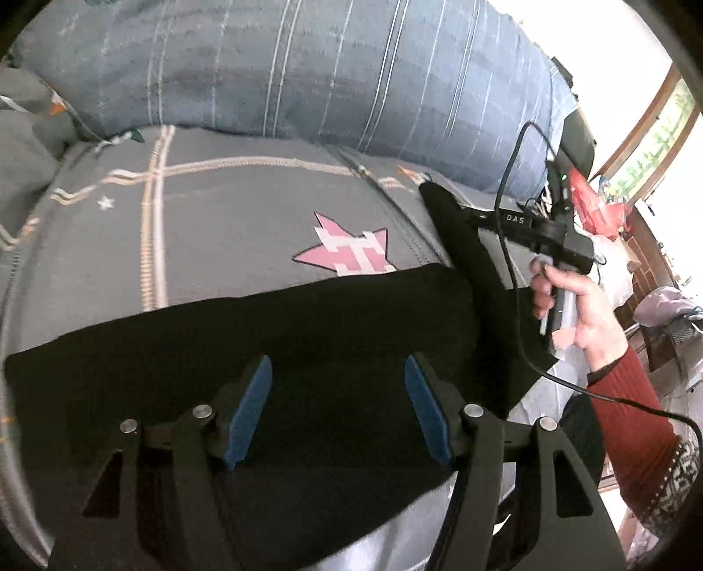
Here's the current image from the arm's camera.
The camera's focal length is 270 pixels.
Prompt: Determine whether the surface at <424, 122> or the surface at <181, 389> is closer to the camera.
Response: surface at <181, 389>

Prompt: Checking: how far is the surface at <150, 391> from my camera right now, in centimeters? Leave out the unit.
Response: 10.4

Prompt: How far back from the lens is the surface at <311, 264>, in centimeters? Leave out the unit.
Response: 19.9

